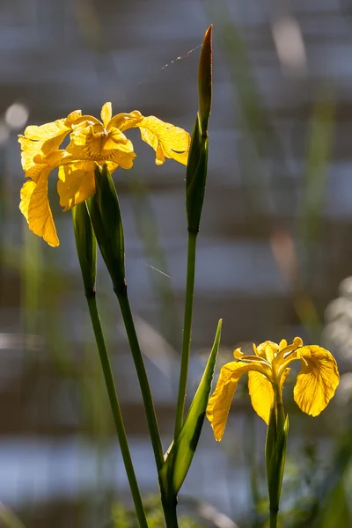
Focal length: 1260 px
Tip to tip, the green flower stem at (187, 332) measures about 5in.
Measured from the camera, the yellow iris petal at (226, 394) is 30in away.
